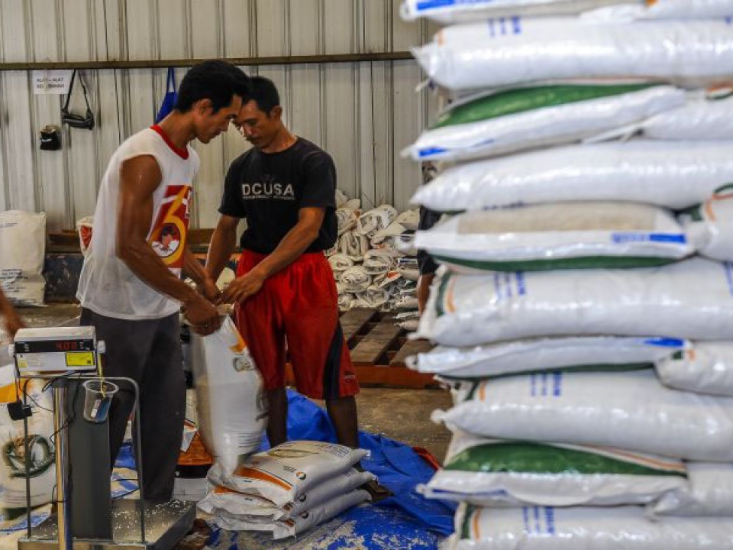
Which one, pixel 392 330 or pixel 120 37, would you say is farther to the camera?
pixel 120 37

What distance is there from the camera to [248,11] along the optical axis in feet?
33.1

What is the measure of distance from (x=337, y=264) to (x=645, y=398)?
22.4ft

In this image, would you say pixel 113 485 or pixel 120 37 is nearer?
pixel 113 485

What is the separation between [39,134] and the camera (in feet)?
34.4

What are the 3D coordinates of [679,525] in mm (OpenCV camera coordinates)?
(723, 581, 2473)

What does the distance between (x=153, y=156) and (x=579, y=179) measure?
74.3 inches

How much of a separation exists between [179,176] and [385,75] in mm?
6124

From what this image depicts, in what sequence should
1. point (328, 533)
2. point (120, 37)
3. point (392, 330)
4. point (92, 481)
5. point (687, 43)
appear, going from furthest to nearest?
point (120, 37), point (392, 330), point (328, 533), point (92, 481), point (687, 43)

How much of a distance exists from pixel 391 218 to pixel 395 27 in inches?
69.8

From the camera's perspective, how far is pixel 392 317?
8.37m

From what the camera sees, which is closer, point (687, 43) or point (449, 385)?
point (687, 43)

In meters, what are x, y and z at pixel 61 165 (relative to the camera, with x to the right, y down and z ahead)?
(-3.08, -1.11, 10.52)

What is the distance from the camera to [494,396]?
251 cm

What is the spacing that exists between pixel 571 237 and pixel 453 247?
0.89 ft

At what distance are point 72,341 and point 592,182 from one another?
155cm

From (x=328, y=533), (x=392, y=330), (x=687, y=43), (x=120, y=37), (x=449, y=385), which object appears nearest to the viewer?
(x=687, y=43)

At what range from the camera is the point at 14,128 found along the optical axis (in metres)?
10.6

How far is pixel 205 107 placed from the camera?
12.9ft

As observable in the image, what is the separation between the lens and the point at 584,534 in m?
2.45

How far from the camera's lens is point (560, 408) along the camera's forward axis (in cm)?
245

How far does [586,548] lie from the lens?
8.05ft

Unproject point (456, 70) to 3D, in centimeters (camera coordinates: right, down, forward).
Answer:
(21, -47, 243)
